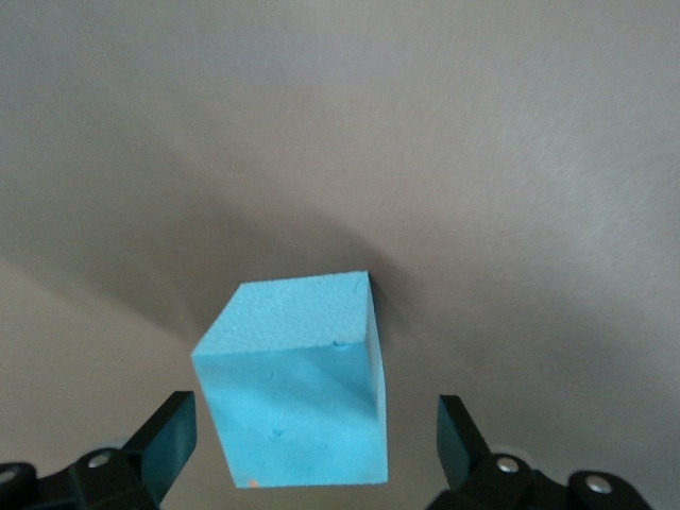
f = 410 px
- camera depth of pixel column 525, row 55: 145 mm
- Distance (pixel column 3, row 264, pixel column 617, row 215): 272 mm
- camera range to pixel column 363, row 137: 159 mm
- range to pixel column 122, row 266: 188 mm
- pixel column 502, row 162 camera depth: 158 mm
